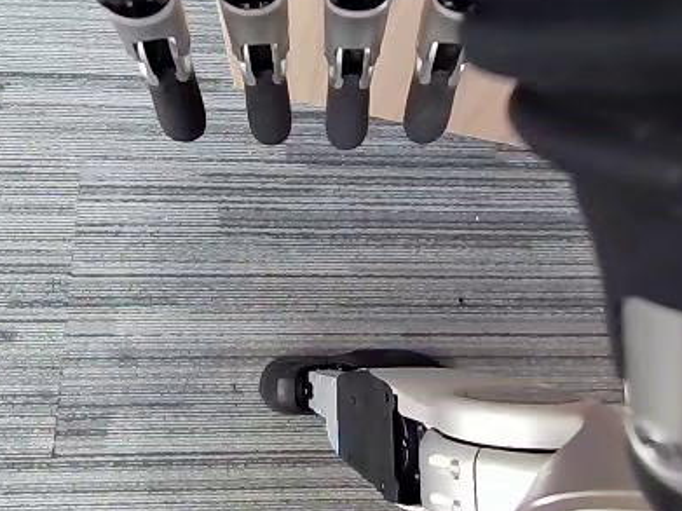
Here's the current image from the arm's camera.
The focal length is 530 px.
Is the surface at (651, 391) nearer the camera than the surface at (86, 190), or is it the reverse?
the surface at (651, 391)
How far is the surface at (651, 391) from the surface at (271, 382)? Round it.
20 inches
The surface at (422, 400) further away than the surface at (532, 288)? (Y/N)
N
